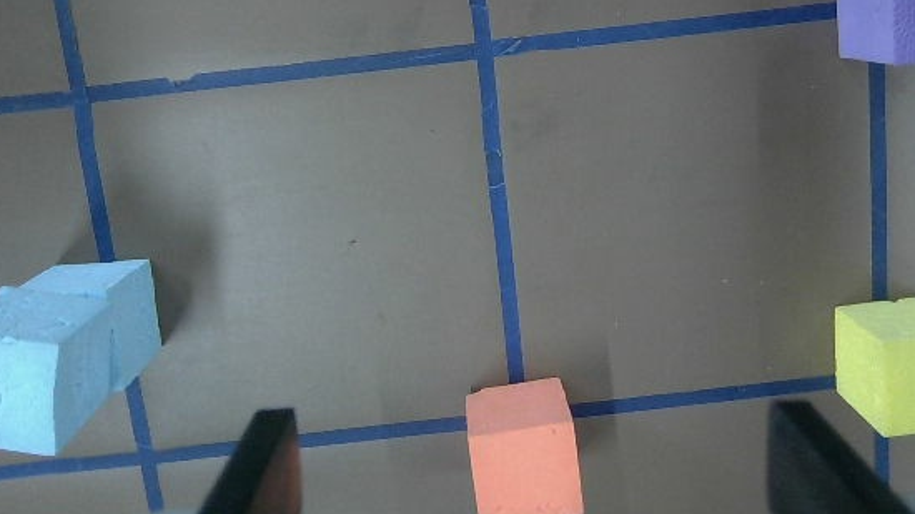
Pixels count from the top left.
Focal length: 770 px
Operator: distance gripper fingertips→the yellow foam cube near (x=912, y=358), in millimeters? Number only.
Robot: 370
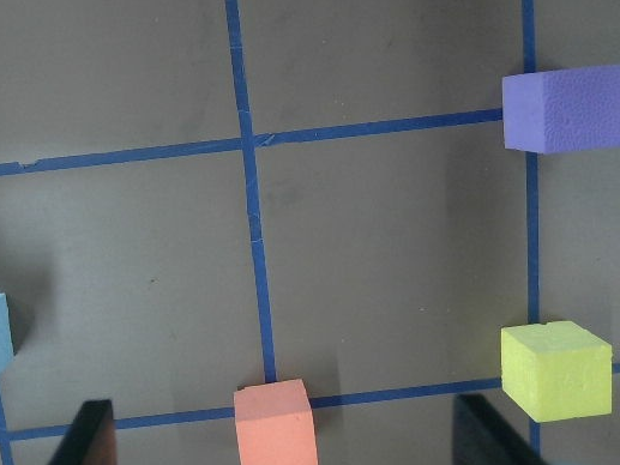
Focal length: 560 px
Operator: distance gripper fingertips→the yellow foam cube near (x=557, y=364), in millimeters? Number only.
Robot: 368
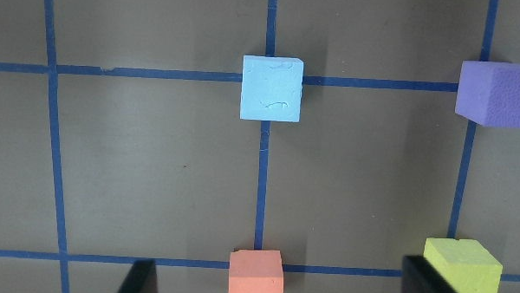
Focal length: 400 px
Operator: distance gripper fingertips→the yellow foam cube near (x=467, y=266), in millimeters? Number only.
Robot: 374
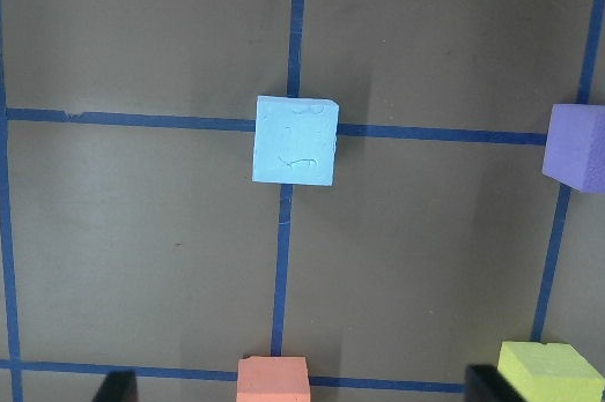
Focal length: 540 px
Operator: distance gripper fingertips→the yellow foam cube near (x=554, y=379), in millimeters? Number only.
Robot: 371
